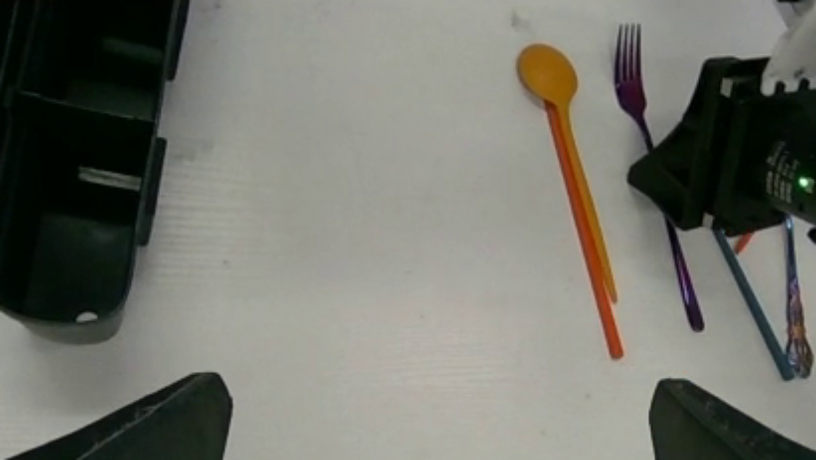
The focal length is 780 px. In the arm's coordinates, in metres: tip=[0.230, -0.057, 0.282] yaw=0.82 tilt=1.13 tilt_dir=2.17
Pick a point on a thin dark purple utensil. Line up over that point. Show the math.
Thin dark purple utensil: pixel (627, 62)
Going straight down, the gripper lands at: (226, 431)
Gap right in the picture ≈ 0.249 m
Gap up in the picture ≈ 0.255 m
Picture right, in the arm's axes = (cos(yaw), sin(yaw)) = (cos(0.82), sin(0.82)) = (0.682, 0.731)
Picture up, in the arm's axes = (-sin(yaw), cos(yaw)) = (-0.731, 0.682)
Move = gap right × picture right + gap up × picture up = 0.249 × (0.682, 0.731) + 0.255 × (-0.731, 0.682) = (-0.017, 0.356) m
Target = tip + move = (0.230, -0.057) + (-0.017, 0.356) = (0.213, 0.299) m
Distance to move = √((-0.017)² + 0.356²) = 0.356 m
Lined up before the move (within 0.02 m)? 0.356 ≥ 0.02, so no
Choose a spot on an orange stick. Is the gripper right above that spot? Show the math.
Orange stick: pixel (558, 132)
Going straight down, the gripper lands at: (226, 431)
Gap right in the picture ≈ 0.193 m
Gap up in the picture ≈ 0.194 m
Picture right, in the arm's axes = (cos(yaw), sin(yaw)) = (cos(0.82), sin(0.82)) = (0.682, 0.731)
Picture up, in the arm's axes = (-sin(yaw), cos(yaw)) = (-0.731, 0.682)
Move = gap right × picture right + gap up × picture up = 0.193 × (0.682, 0.731) + 0.194 × (-0.731, 0.682) = (-0.010, 0.273) m
Target = tip + move = (0.230, -0.057) + (-0.010, 0.273) = (0.220, 0.216) m
Distance to move = √((-0.010)² + 0.273²) = 0.273 m
Lined up (within 0.02 m)? 0.273 ≥ 0.02, so no
